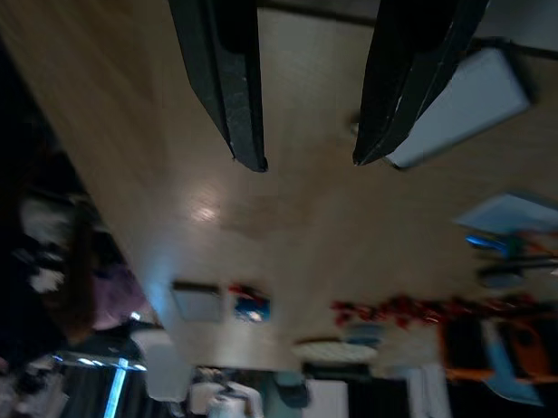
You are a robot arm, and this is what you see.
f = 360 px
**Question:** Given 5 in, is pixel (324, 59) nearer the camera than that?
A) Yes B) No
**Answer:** B

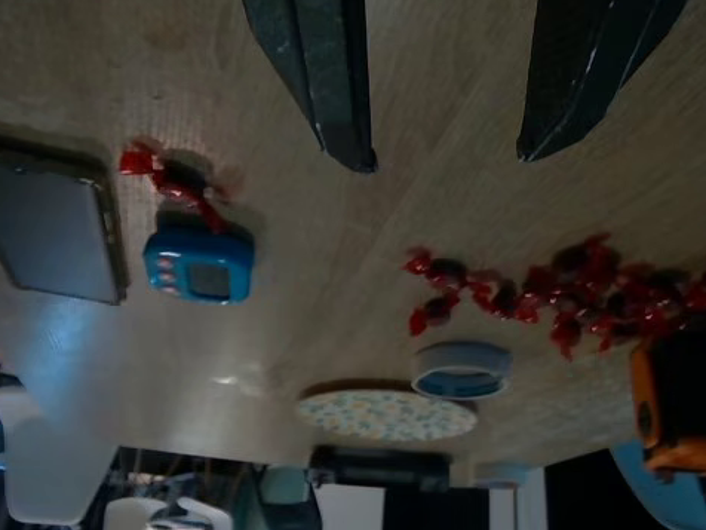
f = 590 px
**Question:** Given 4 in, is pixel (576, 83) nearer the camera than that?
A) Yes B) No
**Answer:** A

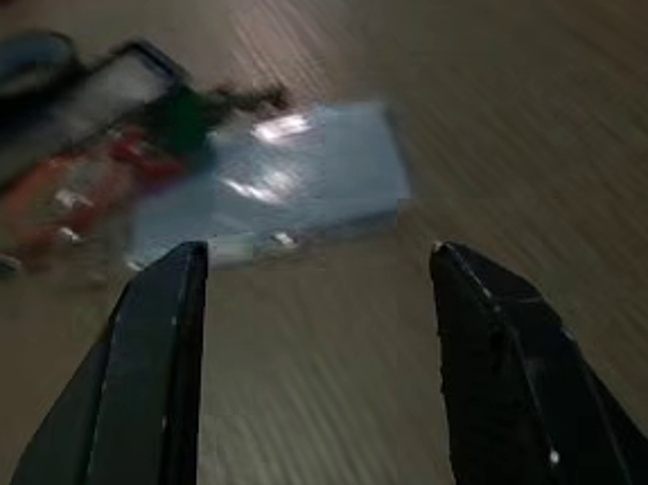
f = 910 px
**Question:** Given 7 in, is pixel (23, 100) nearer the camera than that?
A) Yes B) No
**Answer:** B

